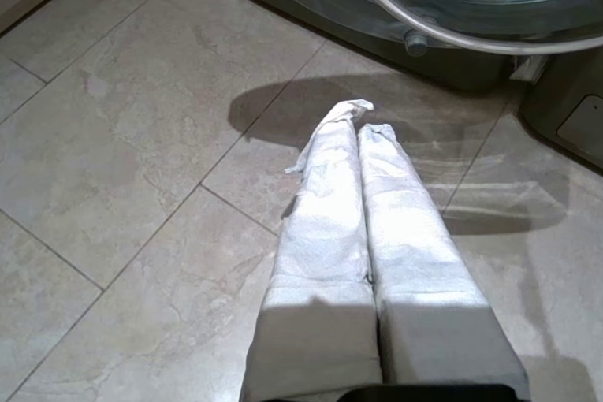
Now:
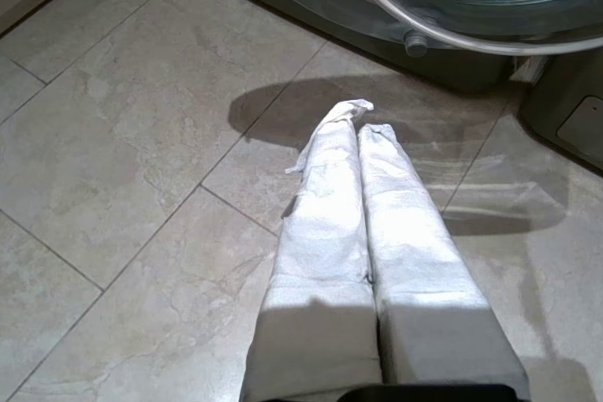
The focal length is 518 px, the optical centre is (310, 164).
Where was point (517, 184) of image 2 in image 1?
[517, 183]
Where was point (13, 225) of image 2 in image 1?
[13, 224]
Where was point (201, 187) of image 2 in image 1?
[201, 186]
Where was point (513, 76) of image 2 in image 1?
[513, 75]
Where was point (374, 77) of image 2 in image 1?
[375, 76]
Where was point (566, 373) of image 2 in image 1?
[566, 372]
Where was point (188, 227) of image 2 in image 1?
[188, 226]
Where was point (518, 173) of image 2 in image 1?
[518, 173]
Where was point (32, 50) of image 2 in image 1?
[32, 49]
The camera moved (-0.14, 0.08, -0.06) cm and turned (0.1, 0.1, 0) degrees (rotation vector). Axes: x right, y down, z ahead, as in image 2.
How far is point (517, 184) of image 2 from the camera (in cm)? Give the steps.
In image 1: (517, 183)
Lens distortion: small
Corrected for the turn = (517, 183) rotated by (-0.1, -0.1, 0) degrees = (516, 184)
Shift in x = 516 − 517 = -1 px, too small to triangulate
Estimated depth ≈ 83.6 cm
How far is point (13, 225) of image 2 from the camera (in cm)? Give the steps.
In image 1: (13, 224)
Lens distortion: small
Corrected for the turn = (13, 224) rotated by (-0.1, -0.1, 0) degrees = (12, 225)
Shift in x = 12 − 13 = -1 px, too small to triangulate
Estimated depth ≈ 76.0 cm
